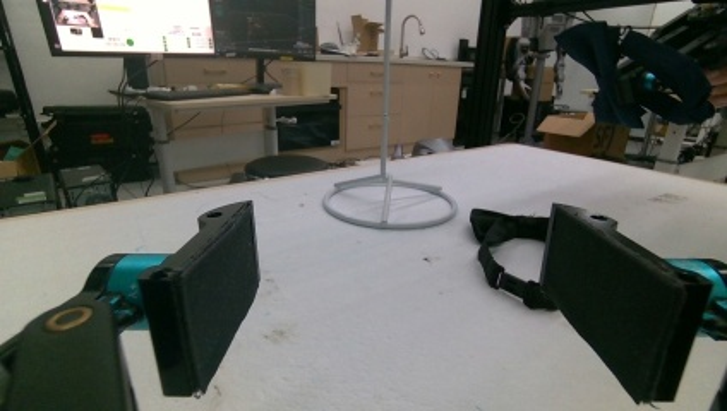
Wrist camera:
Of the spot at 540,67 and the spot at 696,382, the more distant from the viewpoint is the spot at 540,67.
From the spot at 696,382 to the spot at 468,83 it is 361.2 cm.
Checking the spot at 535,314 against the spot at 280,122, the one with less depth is the spot at 535,314.
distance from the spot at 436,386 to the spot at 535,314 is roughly 8.9 cm
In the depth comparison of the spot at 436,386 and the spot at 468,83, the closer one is the spot at 436,386.
